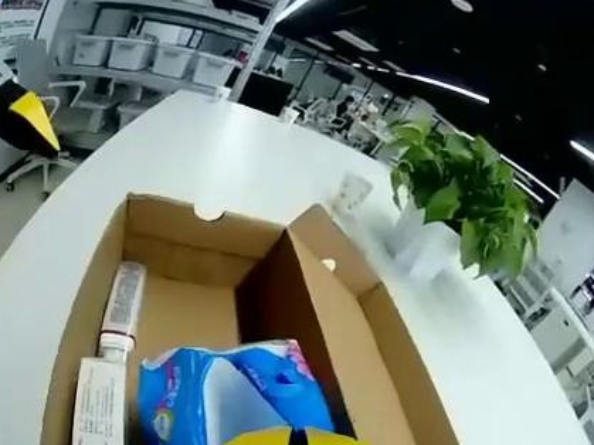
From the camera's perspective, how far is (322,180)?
32.20 inches

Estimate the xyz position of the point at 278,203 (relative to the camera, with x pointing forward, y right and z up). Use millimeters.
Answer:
(559, -34, 36)

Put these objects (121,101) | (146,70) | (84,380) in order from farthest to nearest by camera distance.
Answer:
(121,101) → (146,70) → (84,380)

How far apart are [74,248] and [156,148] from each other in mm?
354

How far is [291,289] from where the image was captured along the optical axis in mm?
236

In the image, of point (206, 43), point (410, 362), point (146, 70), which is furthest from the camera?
point (206, 43)

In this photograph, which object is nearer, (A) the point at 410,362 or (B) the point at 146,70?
(A) the point at 410,362

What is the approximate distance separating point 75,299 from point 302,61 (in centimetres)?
684.2

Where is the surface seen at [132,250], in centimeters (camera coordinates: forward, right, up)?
(24.9, -15.3, -1.9)

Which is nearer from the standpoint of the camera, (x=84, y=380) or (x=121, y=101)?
(x=84, y=380)

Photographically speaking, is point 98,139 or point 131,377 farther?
point 98,139

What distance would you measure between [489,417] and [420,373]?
0.203m

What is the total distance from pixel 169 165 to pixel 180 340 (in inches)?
14.84

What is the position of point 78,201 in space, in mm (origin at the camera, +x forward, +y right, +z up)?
(320, -285, 44)

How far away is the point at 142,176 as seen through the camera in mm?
438

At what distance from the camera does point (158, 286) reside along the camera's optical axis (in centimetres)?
26.4

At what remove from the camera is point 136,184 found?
0.410 meters

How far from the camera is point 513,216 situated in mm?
418

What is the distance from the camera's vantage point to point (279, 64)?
19.269 ft

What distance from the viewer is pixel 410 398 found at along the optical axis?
0.245 m

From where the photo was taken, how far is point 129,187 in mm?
395

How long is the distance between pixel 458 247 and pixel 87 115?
7.524ft

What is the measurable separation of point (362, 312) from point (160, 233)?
24.6cm
